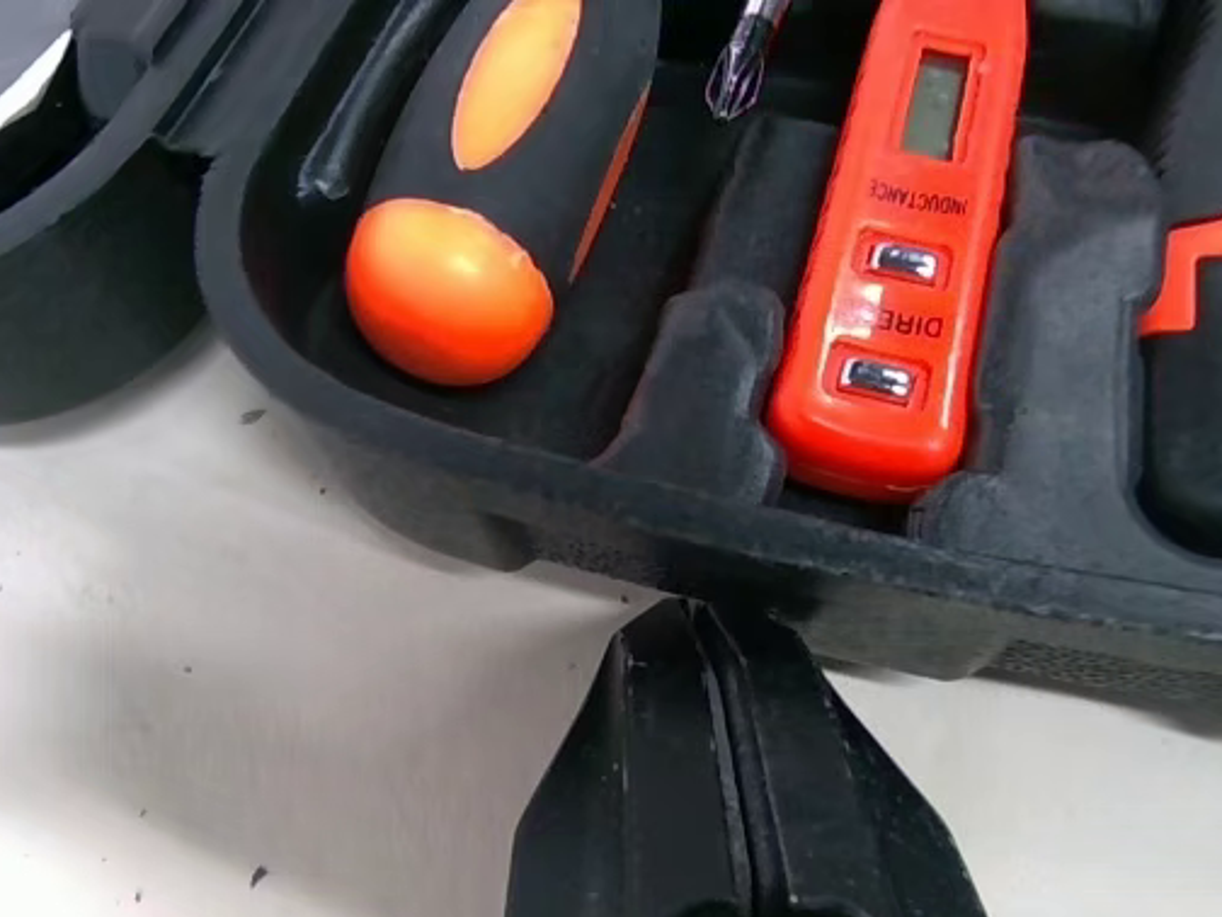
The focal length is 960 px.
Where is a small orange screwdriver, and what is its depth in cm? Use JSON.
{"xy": [903, 231], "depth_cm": 9.7}
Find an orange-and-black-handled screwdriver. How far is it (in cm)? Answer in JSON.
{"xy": [488, 183], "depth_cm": 9.7}
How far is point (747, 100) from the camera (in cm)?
11.6
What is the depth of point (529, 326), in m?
0.10
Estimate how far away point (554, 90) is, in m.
0.10
